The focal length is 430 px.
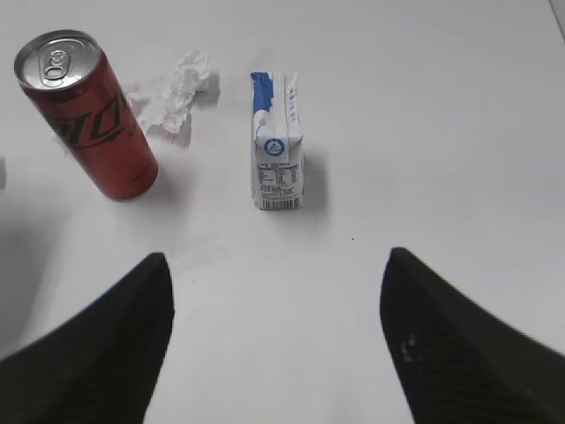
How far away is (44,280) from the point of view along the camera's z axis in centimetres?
34.8

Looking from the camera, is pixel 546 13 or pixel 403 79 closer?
pixel 403 79

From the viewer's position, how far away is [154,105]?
42.7 cm

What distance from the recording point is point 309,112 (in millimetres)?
433

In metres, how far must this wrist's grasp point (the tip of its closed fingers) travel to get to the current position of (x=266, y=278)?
0.231

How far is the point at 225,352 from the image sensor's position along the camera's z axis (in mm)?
320

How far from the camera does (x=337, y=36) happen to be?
1.604 feet

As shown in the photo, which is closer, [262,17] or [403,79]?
[403,79]

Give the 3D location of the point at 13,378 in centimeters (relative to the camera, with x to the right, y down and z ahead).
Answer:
(-4.1, 2.8, 6.6)

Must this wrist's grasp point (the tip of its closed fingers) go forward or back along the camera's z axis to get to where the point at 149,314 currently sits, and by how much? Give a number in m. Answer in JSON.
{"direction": "back", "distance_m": 0.020}

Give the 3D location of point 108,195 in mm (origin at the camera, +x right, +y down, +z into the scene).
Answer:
(-153, 0, 378)

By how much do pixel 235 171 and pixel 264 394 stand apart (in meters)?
0.189

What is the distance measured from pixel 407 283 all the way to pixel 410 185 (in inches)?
11.94

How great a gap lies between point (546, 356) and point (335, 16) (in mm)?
495

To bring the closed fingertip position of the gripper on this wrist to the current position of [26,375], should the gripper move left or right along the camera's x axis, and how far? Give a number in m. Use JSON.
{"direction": "left", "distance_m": 0.038}

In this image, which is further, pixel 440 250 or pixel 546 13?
pixel 546 13

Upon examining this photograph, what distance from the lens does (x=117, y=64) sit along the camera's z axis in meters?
0.466

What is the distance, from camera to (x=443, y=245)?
0.362 m

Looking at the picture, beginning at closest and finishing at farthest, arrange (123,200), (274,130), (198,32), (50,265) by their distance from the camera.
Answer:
1. (274,130)
2. (50,265)
3. (123,200)
4. (198,32)

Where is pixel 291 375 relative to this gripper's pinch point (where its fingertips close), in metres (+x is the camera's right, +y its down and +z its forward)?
(0.006, 0.104, 0.191)

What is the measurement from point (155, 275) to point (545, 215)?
1.219 ft

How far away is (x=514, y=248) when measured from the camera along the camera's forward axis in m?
0.360

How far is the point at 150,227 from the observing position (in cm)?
37.1

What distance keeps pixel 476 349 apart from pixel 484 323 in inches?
0.41

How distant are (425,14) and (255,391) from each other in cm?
44.2

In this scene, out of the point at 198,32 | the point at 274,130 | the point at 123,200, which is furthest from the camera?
the point at 198,32

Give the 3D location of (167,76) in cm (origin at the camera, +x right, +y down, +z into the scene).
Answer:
(-12.3, -12.6, 45.8)
